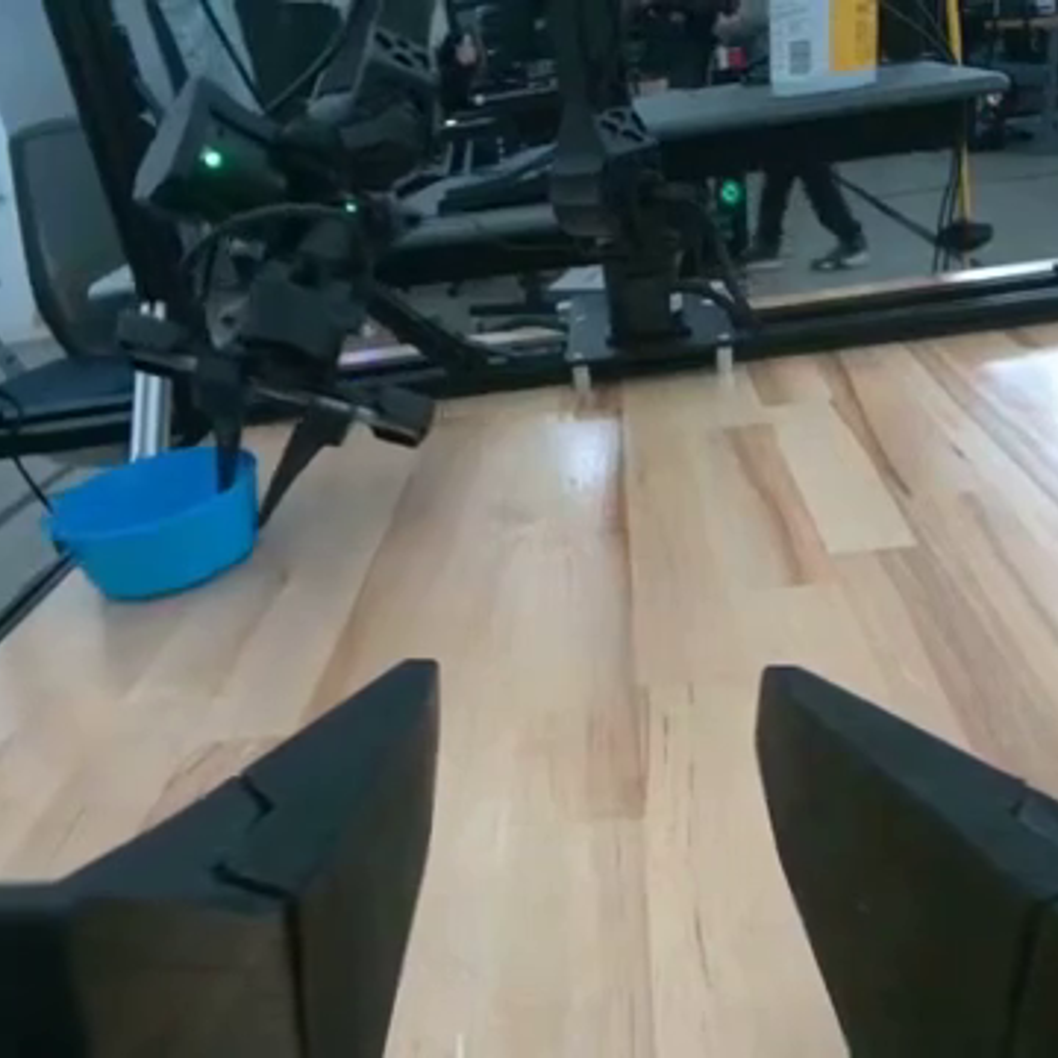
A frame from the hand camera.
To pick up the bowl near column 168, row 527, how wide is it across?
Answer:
approx. 0.106 m
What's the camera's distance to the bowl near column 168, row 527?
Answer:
approx. 0.501 m
